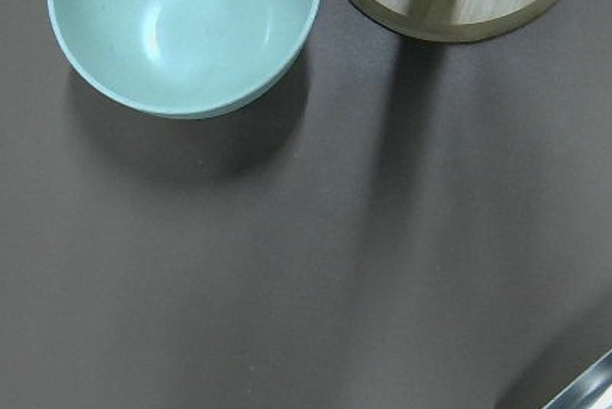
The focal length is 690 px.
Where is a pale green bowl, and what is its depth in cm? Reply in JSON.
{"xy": [183, 6], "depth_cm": 37.7}
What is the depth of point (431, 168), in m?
0.36
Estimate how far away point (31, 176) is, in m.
0.39
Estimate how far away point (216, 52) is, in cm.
37.3
